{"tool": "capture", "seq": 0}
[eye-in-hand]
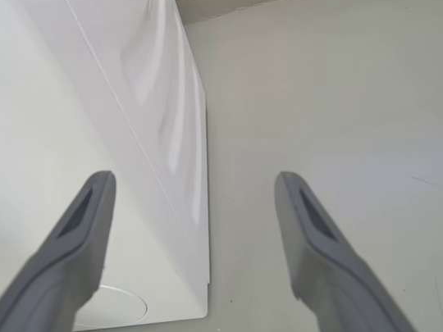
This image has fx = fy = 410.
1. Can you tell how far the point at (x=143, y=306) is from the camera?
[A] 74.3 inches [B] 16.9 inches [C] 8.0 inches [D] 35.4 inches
B
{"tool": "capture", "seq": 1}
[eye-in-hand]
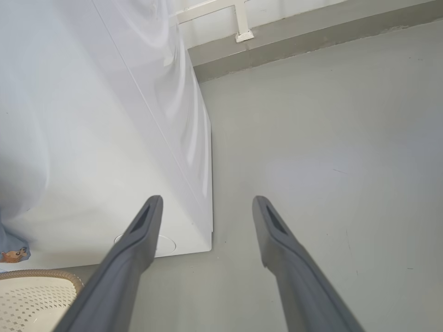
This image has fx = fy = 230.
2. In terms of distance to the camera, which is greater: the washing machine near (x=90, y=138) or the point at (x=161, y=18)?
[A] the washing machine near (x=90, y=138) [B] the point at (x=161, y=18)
B
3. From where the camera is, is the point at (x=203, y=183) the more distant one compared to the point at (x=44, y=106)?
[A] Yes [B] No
A
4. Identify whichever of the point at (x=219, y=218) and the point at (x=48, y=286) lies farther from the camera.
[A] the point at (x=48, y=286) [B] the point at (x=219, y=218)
B
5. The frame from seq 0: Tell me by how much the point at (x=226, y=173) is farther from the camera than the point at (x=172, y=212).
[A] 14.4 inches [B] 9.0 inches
B
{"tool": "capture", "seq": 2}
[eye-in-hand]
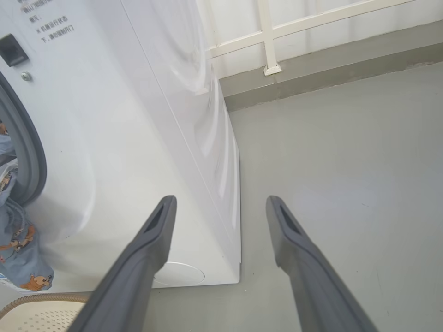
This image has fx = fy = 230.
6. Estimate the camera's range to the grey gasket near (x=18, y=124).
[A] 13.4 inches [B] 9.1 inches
B
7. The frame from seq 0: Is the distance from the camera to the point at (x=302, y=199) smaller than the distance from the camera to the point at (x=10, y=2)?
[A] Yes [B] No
A
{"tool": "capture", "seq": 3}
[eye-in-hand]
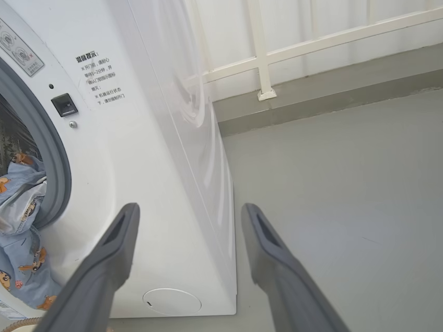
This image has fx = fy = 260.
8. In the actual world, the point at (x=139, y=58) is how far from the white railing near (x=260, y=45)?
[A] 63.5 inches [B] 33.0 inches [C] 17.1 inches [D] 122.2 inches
B
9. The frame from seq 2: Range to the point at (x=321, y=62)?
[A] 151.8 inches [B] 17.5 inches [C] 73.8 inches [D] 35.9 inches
D
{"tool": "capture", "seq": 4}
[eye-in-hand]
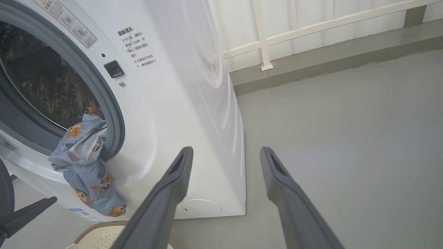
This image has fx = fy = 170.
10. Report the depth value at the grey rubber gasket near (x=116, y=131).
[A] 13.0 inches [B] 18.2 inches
A
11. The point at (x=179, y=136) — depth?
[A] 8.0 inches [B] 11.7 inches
B
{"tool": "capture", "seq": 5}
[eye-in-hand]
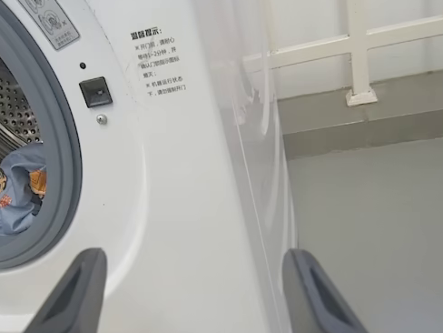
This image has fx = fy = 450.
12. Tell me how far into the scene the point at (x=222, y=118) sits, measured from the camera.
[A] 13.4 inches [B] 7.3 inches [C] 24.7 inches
A
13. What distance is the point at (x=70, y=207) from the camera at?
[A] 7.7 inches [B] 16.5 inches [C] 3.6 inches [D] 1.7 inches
B
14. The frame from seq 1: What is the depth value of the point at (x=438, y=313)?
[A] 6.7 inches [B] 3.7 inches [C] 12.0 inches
C
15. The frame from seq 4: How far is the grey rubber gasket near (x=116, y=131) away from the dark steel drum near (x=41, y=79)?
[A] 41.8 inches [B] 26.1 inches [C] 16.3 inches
C
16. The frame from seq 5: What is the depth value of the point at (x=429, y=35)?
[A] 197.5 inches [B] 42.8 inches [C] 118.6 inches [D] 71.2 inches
B
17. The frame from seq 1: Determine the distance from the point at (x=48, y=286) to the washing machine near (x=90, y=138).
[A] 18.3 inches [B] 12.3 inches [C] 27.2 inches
B
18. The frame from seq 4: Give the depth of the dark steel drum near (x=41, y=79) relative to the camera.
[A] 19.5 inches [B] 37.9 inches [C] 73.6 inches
A
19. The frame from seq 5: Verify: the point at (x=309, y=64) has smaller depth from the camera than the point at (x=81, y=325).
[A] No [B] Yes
A
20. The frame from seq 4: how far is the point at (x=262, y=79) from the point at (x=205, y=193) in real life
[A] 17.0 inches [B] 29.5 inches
B
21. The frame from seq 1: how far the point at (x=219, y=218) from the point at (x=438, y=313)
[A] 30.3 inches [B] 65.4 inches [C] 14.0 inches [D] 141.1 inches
C
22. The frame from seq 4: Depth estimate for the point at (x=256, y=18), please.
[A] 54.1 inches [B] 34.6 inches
B
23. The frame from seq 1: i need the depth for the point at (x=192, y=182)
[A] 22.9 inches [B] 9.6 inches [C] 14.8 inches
C
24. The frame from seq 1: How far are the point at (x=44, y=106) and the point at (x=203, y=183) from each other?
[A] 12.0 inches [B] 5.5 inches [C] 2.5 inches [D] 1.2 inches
A
